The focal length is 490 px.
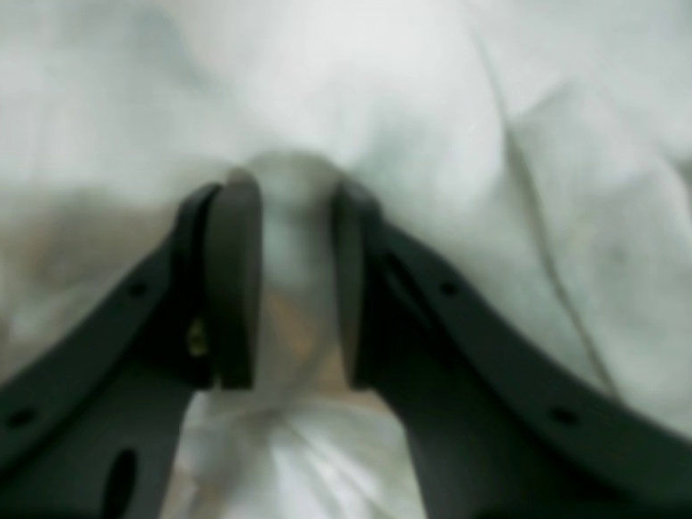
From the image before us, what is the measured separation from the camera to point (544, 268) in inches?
5.10

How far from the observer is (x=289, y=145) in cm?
12.1

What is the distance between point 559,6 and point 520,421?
104 millimetres

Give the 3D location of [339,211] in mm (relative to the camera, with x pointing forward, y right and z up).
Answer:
(108, -2, 11)

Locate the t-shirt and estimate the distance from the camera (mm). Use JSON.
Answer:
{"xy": [345, 58], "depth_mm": 119}

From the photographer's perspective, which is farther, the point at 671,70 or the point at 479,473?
the point at 671,70

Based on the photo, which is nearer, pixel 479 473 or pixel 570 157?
pixel 479 473

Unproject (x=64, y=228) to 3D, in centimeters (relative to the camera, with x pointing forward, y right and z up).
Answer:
(11.2, -6.9, 0.8)

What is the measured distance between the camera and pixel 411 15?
0.12 meters

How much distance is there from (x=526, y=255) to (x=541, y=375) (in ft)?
0.22

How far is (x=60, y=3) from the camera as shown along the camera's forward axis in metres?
0.12

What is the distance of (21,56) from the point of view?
112 millimetres

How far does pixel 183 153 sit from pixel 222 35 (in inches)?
1.24

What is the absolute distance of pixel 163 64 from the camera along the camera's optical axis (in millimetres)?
120

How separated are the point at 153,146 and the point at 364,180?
5.3 centimetres

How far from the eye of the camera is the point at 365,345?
93mm

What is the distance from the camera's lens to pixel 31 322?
118 mm
